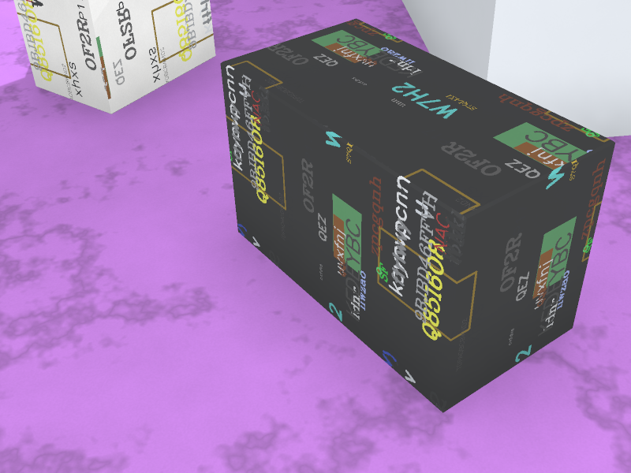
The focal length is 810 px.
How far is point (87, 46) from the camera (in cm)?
40.8
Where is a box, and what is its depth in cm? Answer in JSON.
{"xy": [414, 201], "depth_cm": 22.9}
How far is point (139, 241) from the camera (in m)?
0.339
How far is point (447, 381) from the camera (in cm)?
25.2
